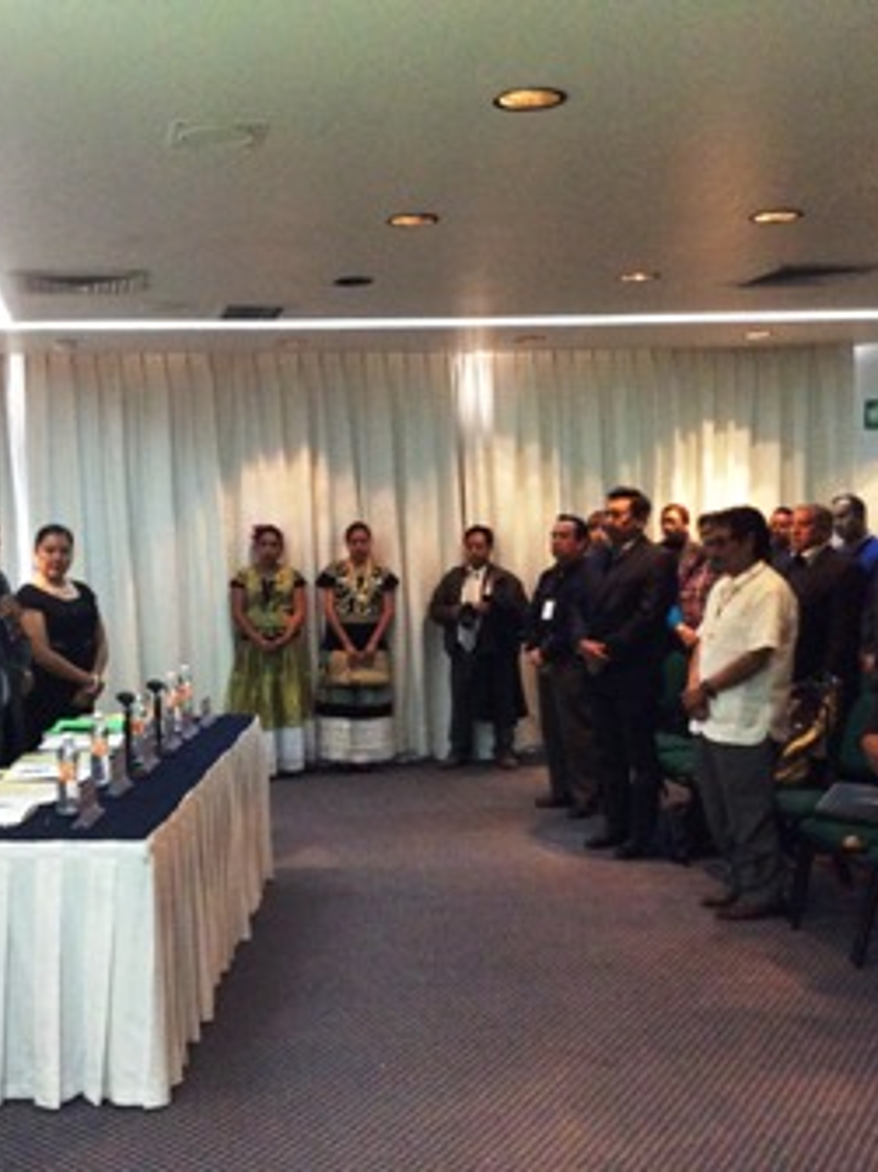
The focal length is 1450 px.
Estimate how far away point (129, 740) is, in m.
4.888
